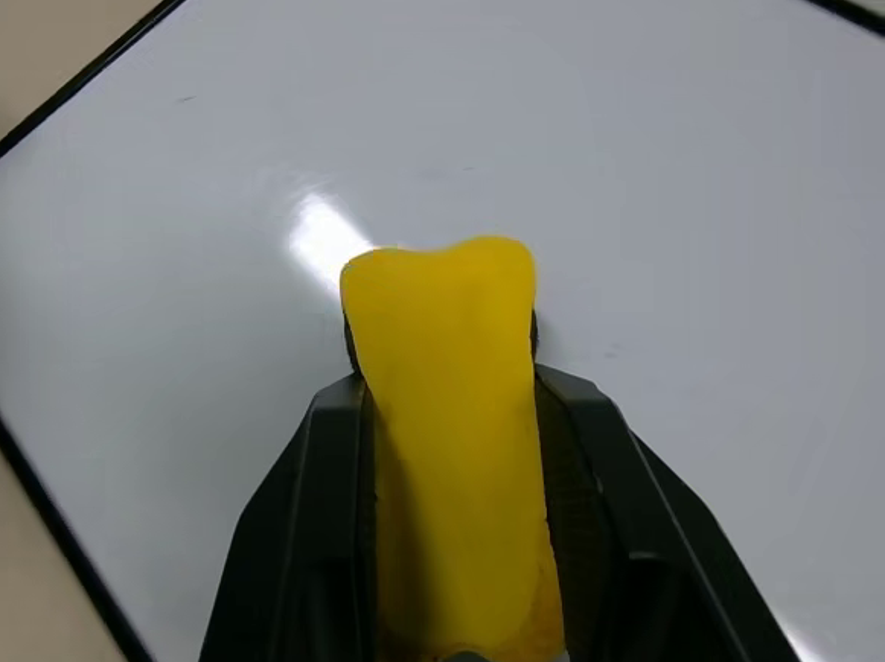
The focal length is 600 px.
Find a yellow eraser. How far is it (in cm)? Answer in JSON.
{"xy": [453, 458], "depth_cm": 8.7}
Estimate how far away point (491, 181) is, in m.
0.132
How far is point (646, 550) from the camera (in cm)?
6.3
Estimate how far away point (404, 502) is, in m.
0.089
